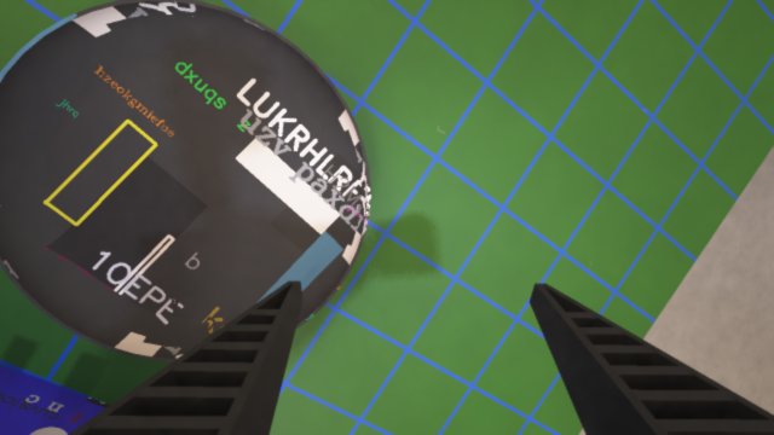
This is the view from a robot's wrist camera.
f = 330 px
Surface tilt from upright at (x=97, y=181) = 90 deg
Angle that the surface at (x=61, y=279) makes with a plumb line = 53 deg
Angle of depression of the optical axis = 77 deg
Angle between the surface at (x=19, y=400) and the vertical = 0 deg
